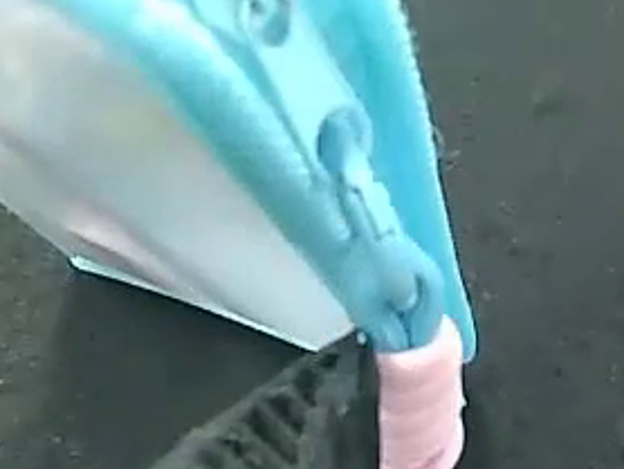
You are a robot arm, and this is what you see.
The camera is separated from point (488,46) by 37.0 centimetres.
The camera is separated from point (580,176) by 31.6 centimetres.
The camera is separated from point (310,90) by 10.5 centimetres.
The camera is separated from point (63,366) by 26.4 centimetres.
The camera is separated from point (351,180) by 10.9 centimetres.
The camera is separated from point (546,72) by 35.7 centimetres.
